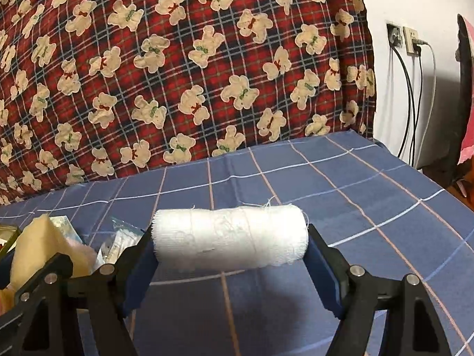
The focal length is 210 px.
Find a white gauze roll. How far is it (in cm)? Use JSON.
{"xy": [244, 236], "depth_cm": 9.5}
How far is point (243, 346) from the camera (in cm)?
11.8
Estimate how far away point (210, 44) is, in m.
0.35
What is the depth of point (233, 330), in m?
0.13
